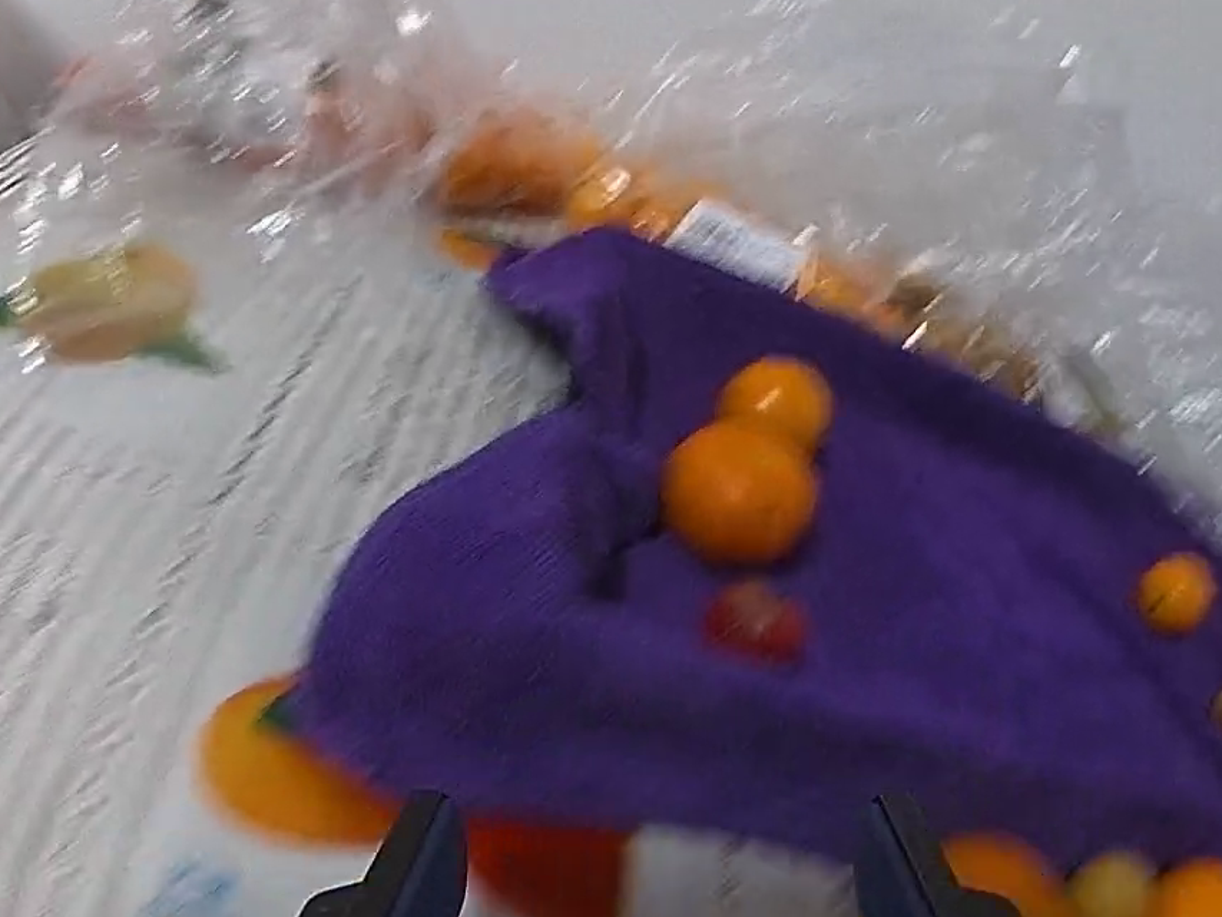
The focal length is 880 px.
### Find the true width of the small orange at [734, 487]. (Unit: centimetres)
4 cm

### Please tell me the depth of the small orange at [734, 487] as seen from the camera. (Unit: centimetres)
22 cm

